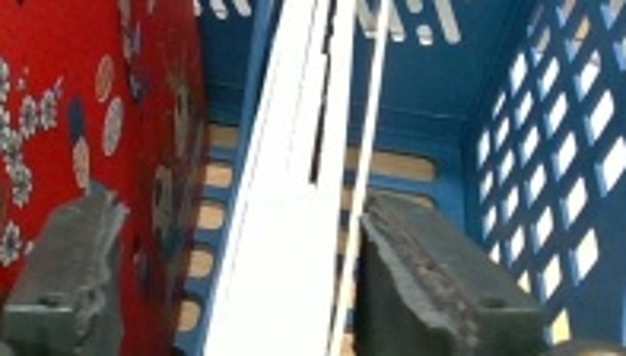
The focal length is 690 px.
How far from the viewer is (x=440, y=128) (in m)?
0.31

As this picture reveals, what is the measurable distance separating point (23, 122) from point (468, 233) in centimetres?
20.4

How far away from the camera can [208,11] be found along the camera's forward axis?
282 millimetres

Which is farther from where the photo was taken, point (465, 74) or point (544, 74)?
point (465, 74)

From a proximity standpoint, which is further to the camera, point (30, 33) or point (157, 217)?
point (157, 217)

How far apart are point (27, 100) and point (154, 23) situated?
9.0 centimetres

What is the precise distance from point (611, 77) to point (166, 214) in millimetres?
123

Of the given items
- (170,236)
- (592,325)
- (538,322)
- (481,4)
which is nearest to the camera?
(538,322)

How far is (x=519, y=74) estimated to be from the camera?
10.34 inches

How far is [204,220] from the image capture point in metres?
0.27

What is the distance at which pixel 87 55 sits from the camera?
5.25 inches

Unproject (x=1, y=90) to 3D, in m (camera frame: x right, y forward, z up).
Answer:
(-0.045, 0.095, 0.013)

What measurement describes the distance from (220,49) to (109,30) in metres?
0.15

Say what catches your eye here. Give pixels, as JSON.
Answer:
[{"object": "thin white book", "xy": [287, 252]}]

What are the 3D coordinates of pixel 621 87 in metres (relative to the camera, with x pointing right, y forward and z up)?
(0.069, 0.176, 0.021)

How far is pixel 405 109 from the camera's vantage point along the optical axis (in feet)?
1.02

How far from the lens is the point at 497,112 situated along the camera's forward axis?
273 millimetres

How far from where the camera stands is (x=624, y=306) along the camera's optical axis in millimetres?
150
